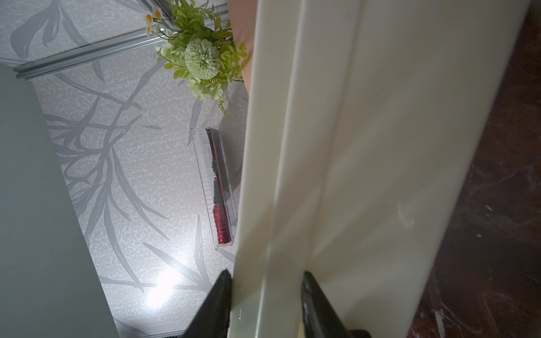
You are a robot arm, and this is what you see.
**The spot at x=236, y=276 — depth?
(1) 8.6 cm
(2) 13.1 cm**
(1)

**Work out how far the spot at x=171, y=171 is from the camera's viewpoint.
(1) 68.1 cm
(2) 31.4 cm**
(1)

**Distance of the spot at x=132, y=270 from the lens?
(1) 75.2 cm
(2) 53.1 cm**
(1)

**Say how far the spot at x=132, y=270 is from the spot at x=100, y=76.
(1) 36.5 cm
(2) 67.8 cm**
(2)

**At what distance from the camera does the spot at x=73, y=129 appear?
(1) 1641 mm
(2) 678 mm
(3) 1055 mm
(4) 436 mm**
(2)

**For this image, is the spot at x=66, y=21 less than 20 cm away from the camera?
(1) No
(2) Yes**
(1)

